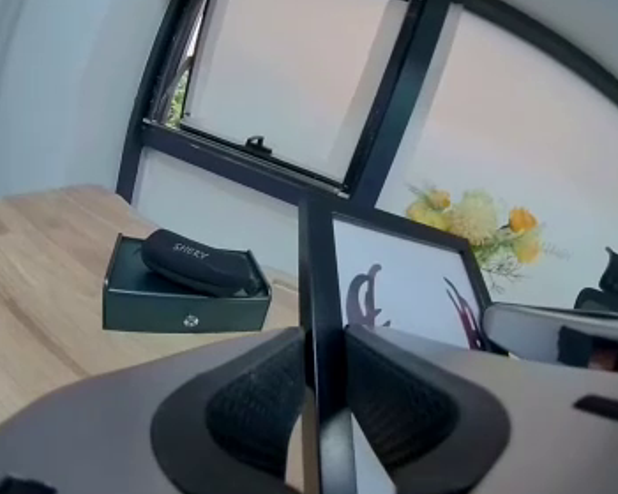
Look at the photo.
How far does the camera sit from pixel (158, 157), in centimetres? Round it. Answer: 95 centimetres.
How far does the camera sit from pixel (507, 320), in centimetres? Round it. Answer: 13 centimetres.
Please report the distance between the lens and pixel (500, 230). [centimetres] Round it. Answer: 25 centimetres.
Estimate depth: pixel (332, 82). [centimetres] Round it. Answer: 84 centimetres.
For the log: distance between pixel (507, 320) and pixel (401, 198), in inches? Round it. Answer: 31 inches.
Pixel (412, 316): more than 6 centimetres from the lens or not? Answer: Yep.
